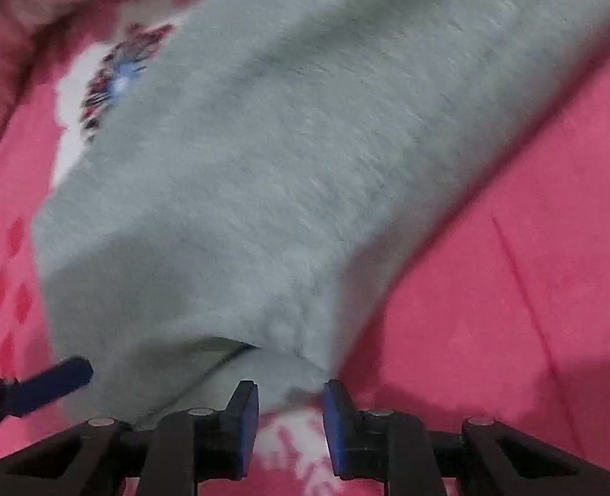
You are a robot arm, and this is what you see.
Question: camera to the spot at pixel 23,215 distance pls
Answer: approximately 45.9cm

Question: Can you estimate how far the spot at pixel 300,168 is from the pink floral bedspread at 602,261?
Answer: approximately 14.3cm

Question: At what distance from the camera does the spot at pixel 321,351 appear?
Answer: approximately 19.8cm

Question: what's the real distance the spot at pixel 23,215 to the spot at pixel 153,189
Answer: approximately 28.6cm

